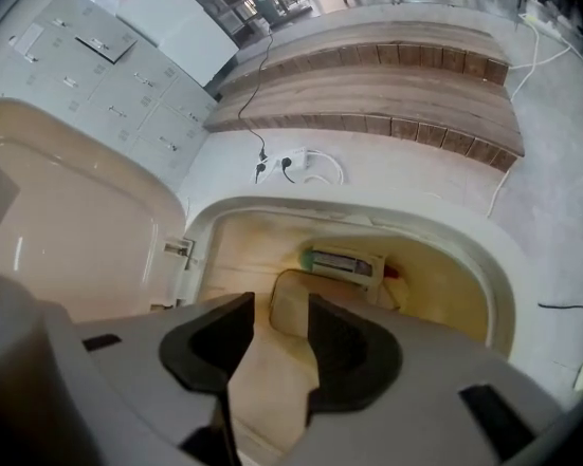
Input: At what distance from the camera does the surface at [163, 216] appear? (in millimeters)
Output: Close to 123 mm.
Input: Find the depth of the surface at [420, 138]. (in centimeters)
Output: Roughly 39.1 cm from the viewpoint.
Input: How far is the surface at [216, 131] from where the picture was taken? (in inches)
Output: The depth is 42.4 in.
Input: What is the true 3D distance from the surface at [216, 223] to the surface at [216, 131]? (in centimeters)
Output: Around 135.0 cm, point to point.
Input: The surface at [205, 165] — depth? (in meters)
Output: The depth is 1.003 m.
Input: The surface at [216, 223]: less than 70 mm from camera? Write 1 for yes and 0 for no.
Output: 0
